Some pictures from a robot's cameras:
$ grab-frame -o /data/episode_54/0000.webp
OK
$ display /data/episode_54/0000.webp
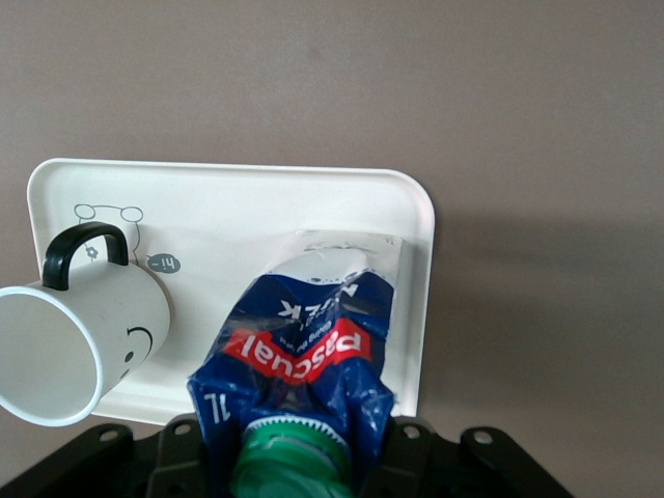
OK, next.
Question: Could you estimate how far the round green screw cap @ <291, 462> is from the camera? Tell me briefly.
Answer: About 93 mm.

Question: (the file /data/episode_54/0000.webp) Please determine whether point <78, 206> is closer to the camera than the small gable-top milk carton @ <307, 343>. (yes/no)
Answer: No

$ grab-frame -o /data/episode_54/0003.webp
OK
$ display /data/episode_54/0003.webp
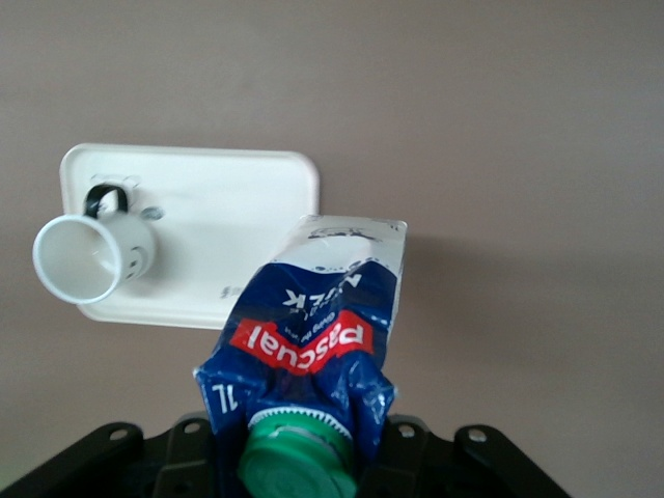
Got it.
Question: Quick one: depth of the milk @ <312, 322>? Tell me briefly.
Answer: Maybe 128 mm.

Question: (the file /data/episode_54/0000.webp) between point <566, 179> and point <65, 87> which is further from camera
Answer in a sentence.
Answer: I think point <65, 87>.

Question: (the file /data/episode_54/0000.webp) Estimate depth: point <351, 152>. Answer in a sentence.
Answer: It's roughly 270 mm from the lens.

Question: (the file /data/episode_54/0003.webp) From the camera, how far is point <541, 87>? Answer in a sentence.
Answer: That's 430 mm.

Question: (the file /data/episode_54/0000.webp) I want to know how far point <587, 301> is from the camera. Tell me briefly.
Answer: 269 mm from the camera.

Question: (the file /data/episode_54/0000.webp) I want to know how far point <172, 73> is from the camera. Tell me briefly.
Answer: Estimated at 277 mm.

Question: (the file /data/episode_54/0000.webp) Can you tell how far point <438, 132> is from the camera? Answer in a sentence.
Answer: It's 258 mm away.

